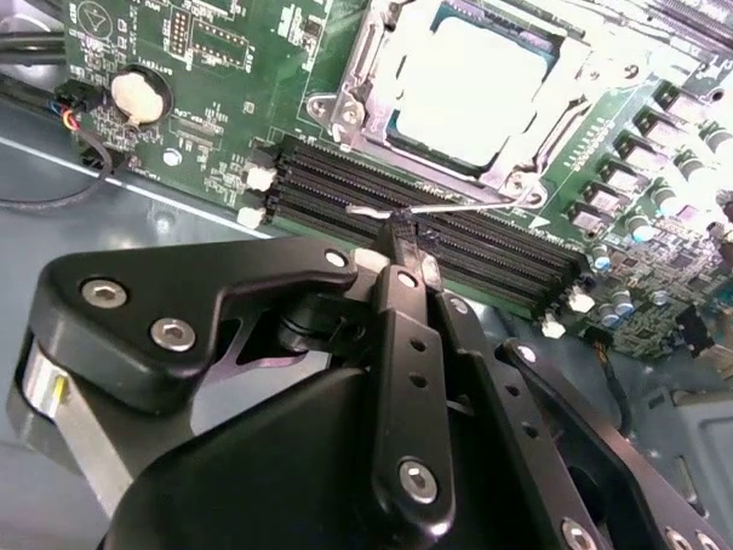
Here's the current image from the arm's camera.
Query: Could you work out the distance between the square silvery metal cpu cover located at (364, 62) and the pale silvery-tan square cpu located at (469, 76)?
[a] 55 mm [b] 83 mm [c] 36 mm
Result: [c]
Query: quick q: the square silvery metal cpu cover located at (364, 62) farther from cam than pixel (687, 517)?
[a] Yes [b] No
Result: [a]
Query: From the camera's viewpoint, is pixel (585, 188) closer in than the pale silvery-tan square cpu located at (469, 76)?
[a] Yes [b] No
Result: [b]
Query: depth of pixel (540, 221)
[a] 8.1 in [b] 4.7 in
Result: [a]
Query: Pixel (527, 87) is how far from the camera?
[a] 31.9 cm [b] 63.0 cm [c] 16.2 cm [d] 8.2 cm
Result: [c]
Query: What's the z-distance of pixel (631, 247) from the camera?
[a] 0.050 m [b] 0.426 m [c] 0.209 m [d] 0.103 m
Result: [c]
